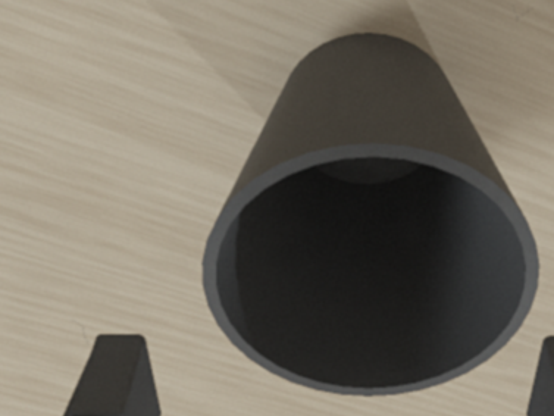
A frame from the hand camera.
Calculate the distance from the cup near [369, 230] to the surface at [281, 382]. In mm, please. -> 102 millimeters
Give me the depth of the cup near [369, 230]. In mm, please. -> 229 millimeters
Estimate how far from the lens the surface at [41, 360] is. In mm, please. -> 309 millimeters
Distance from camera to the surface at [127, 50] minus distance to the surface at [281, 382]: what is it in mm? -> -80 millimeters
